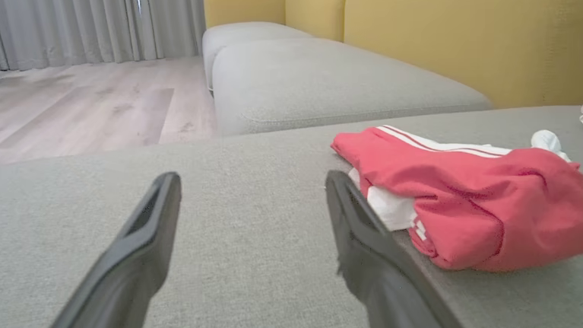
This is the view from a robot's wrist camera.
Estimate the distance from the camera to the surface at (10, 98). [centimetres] 228.1 centimeters
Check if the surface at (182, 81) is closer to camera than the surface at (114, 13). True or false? True
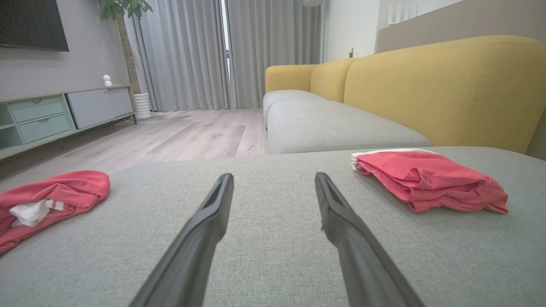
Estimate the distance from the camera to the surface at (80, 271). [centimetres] 21.2 centimeters
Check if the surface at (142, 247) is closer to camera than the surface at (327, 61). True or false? True
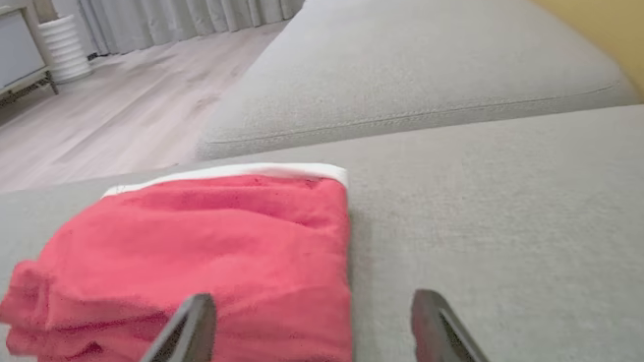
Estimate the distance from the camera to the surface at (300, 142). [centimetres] 61.0 centimeters
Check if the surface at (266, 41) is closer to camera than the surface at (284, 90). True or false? False
